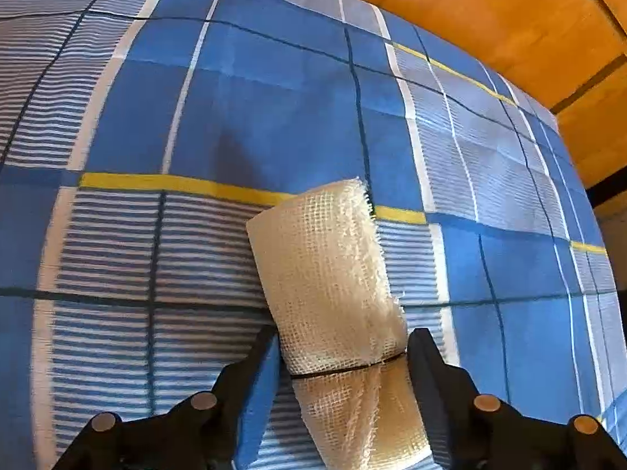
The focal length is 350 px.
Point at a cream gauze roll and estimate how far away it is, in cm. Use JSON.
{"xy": [318, 255], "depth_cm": 11.8}
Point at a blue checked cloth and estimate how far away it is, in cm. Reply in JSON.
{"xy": [102, 112], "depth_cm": 11.9}
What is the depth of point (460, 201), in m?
0.206
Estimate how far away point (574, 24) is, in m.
0.296
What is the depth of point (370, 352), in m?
0.113
